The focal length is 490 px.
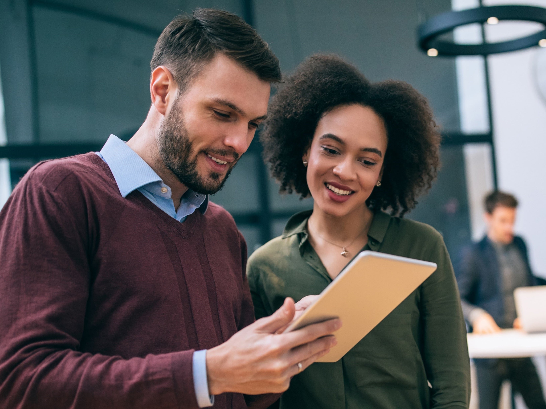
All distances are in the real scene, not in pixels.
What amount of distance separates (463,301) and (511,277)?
16.5 inches

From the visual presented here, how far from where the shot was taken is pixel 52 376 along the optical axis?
2.66 feet

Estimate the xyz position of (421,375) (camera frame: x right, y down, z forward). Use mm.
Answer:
(447, 515, 1462)

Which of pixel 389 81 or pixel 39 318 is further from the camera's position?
pixel 389 81

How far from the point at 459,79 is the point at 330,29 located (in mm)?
1513

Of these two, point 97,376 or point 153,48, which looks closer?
point 97,376

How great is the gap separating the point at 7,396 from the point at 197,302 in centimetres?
41

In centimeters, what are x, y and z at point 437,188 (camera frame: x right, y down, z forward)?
(175, -17, 517)

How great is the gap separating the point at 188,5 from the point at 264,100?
389cm

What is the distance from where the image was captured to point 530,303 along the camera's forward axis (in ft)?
10.2

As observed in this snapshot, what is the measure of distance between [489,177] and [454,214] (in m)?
0.59

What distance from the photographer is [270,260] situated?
1598mm

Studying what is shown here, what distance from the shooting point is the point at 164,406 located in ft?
2.73

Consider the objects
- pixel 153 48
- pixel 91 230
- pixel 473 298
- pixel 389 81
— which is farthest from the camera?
pixel 153 48

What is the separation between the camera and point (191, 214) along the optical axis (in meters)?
1.26

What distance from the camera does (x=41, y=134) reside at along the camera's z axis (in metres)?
4.27

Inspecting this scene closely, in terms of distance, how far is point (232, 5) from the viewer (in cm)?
476

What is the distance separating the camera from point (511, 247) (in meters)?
3.83

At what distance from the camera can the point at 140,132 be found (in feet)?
4.06

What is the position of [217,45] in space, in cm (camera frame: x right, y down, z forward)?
(-13, -38, 116)

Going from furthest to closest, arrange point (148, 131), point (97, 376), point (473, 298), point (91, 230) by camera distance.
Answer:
1. point (473, 298)
2. point (148, 131)
3. point (91, 230)
4. point (97, 376)

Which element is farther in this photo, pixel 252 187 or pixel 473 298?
pixel 252 187

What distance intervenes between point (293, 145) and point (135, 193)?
0.84 metres
